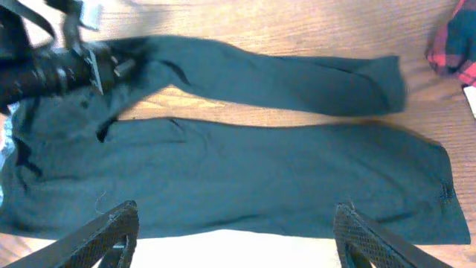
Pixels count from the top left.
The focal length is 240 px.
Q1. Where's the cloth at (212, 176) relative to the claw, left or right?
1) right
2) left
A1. 2) left

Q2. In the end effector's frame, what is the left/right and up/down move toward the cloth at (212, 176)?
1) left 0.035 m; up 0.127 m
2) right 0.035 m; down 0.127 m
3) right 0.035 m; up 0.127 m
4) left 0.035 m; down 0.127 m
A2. 4) left 0.035 m; down 0.127 m

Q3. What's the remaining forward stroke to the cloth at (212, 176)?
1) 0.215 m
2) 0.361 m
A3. 1) 0.215 m

